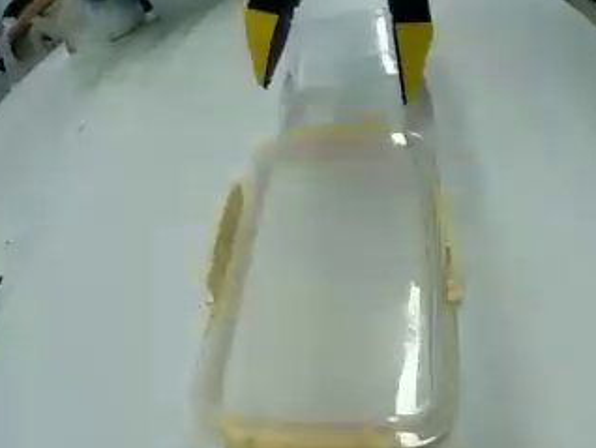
Depth of the surface at <407, 199> from the viewer? 20.7 cm
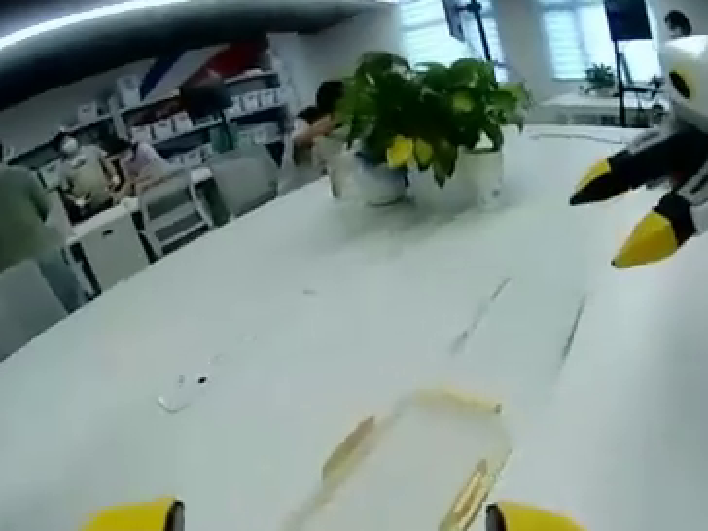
Depth of the surface at <596, 53> from the viewer? 413.0 cm
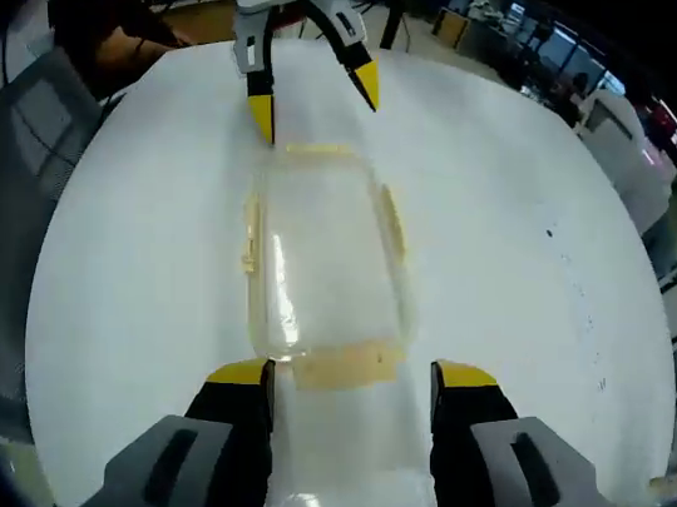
Depth of the surface at <538, 79> from the viewer? 270.5 cm
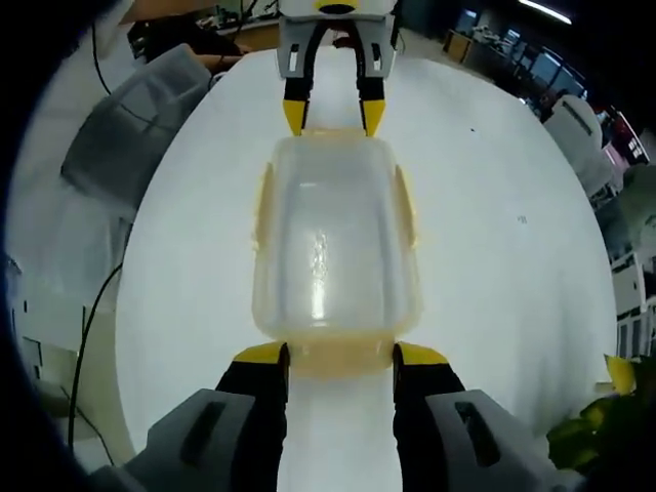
Depth of the surface at <437, 314> from the viewer? 19.7 cm
